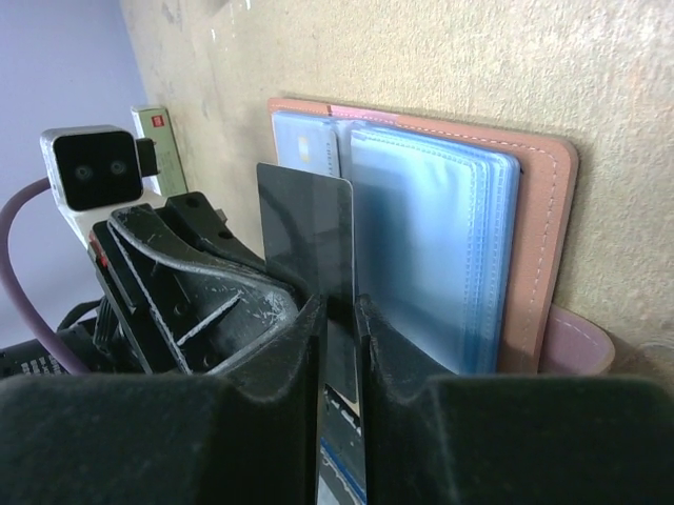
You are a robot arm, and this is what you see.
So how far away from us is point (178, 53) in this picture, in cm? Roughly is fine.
36cm

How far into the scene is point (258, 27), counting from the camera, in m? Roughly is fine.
0.20m

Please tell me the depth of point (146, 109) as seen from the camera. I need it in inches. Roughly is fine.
19in

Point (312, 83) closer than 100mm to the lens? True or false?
false

